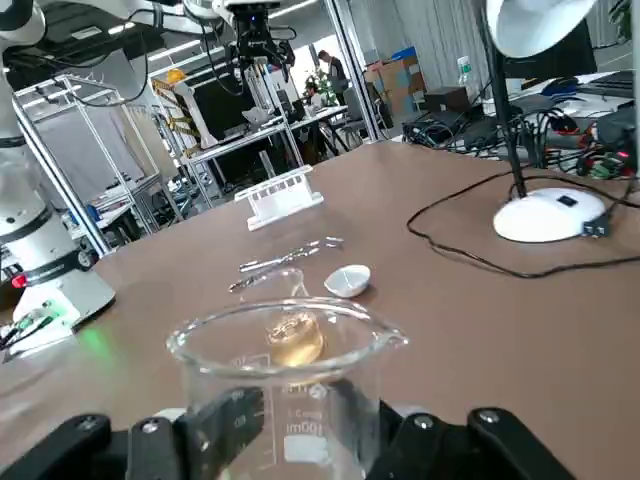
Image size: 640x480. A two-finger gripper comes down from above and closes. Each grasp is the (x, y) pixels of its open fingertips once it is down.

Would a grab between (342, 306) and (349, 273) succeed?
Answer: Yes

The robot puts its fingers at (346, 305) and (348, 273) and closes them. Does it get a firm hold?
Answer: Yes

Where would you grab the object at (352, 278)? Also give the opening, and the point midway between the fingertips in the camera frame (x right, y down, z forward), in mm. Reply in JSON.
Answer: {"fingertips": [[323, 298], [379, 277]], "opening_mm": 87, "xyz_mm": [44, 68, 572]}

